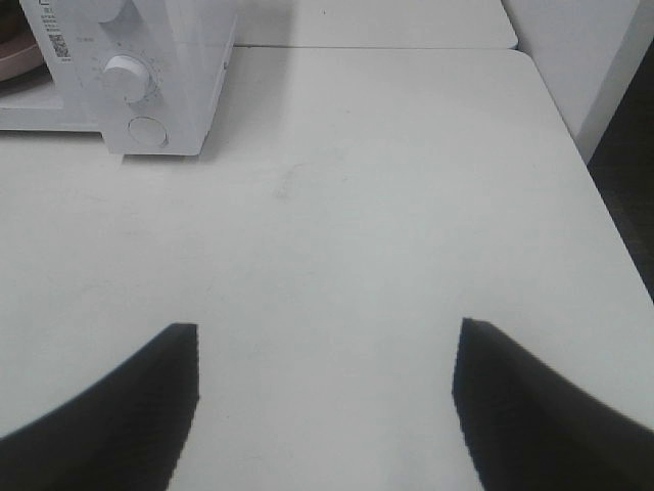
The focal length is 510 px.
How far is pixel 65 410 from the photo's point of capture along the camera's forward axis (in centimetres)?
7.8

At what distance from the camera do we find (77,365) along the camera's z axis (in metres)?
0.388

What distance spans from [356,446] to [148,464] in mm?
287

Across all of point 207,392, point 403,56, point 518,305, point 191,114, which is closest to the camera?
point 207,392

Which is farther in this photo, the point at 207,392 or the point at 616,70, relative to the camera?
the point at 616,70

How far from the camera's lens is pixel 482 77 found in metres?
0.661

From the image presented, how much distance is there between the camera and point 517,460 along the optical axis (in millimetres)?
90

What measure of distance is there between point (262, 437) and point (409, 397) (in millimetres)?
108

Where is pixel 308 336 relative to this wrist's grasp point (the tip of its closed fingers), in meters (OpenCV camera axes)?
(-0.015, 0.057, 0.285)

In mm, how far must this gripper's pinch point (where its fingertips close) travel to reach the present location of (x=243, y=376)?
282

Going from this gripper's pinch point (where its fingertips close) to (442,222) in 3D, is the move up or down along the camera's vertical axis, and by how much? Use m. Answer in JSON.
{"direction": "up", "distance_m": 0.034}

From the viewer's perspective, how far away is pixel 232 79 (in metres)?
0.648

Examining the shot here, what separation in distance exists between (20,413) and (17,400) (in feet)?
0.038

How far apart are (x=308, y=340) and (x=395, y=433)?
0.312 ft

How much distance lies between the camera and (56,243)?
465 millimetres

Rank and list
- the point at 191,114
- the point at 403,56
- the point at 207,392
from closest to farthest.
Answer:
the point at 207,392, the point at 191,114, the point at 403,56

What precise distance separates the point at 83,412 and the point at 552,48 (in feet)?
2.288

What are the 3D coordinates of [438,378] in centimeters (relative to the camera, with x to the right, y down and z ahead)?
(8.3, 11.5, 38.3)

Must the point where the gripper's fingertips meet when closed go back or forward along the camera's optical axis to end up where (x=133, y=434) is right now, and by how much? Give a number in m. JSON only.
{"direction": "back", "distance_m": 0.038}

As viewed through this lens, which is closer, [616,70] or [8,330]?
[8,330]

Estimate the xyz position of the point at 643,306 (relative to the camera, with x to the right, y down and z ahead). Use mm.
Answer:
(264, 68, 431)

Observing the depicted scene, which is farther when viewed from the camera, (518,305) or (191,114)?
(191,114)

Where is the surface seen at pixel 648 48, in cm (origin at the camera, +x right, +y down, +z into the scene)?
(33.0, -18.1, 52.8)

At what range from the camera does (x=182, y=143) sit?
1.687 ft

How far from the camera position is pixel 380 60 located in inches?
26.94

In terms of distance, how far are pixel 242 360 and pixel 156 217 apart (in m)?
0.177

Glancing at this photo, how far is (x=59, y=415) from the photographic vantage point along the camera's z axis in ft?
0.258
